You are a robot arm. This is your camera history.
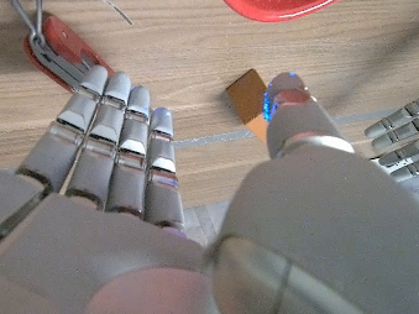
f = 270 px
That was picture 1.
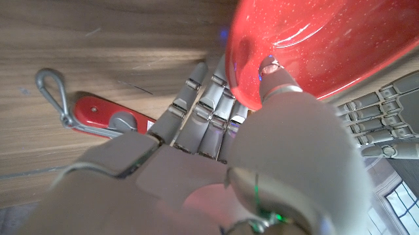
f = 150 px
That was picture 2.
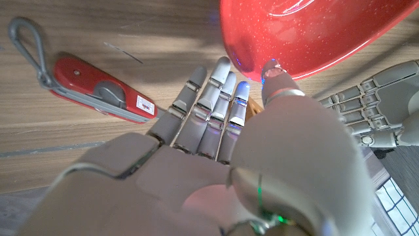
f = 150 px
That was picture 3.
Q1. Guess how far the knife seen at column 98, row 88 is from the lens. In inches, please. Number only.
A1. 6.0

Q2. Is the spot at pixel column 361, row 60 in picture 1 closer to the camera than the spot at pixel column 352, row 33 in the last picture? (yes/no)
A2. No.

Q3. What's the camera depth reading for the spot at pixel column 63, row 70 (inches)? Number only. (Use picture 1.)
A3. 7.3

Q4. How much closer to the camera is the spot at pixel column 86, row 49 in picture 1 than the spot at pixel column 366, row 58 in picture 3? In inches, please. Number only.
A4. 1.6

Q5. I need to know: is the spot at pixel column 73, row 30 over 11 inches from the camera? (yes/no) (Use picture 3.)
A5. No.

